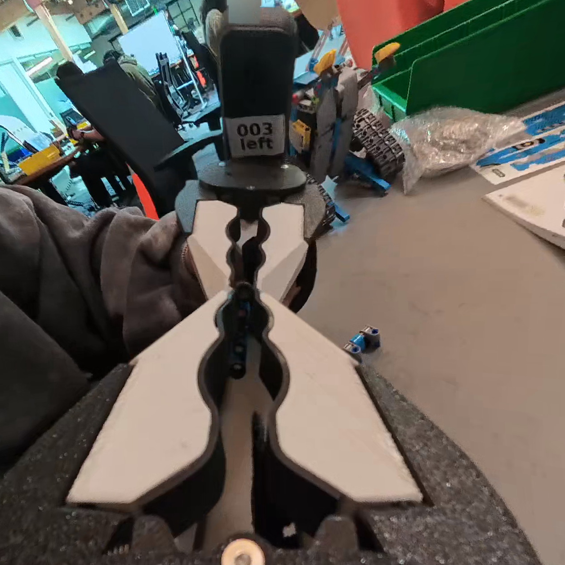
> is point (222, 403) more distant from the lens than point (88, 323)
Nope
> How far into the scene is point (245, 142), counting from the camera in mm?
265
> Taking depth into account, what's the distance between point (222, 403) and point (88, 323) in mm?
225
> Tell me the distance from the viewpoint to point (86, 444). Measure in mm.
66
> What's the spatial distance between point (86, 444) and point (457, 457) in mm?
74
